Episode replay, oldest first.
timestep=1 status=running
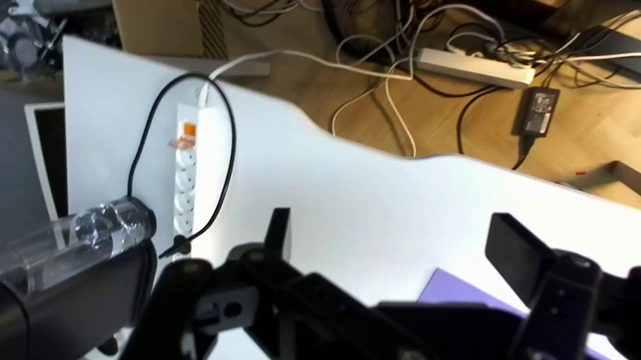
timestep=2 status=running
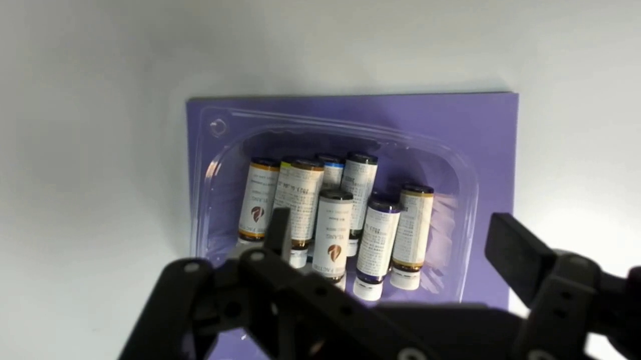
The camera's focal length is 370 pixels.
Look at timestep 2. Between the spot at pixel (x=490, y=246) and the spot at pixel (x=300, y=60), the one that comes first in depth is the spot at pixel (x=490, y=246).
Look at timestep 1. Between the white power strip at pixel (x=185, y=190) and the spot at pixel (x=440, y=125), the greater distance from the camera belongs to the spot at pixel (x=440, y=125).
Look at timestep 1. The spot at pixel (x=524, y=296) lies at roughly 133 mm from the camera.
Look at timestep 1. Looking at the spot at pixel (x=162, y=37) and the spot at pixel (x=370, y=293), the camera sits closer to the spot at pixel (x=370, y=293).
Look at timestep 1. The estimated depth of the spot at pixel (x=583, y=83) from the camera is 969 mm.
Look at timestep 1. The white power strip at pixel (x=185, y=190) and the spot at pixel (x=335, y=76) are 748 mm apart.
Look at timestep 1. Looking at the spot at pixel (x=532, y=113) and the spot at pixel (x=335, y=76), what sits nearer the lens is the spot at pixel (x=532, y=113).
